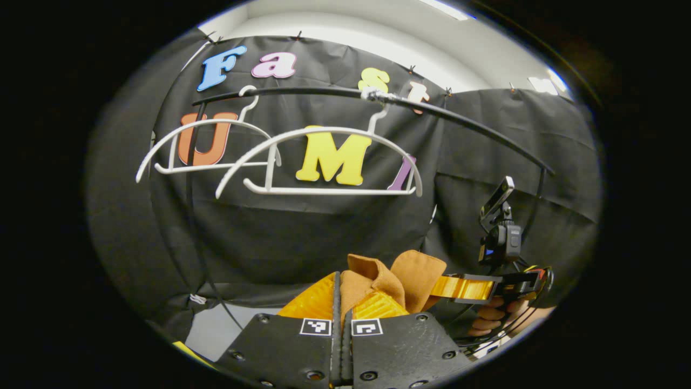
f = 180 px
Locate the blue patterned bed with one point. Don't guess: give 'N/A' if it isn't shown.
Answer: N/A
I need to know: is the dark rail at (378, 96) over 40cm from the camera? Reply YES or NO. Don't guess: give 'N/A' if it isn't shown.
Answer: NO
